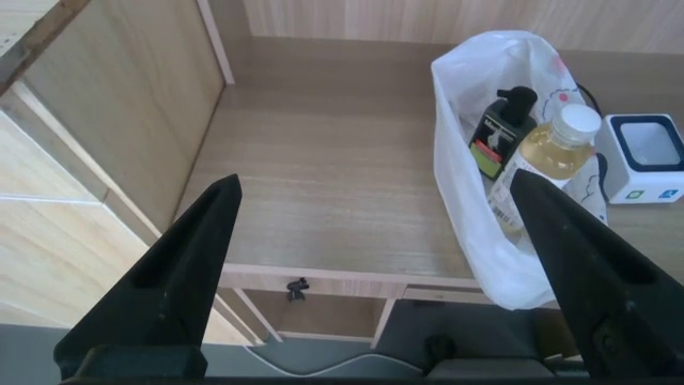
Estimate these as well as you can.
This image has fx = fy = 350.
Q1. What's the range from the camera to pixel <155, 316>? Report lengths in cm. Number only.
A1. 7.6

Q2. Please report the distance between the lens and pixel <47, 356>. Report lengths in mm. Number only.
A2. 1060

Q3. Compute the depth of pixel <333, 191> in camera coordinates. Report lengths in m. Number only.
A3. 0.488

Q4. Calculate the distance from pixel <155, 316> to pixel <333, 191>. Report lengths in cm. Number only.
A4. 41.5

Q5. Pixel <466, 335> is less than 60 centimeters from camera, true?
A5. No

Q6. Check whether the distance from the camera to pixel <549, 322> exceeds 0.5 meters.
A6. Yes

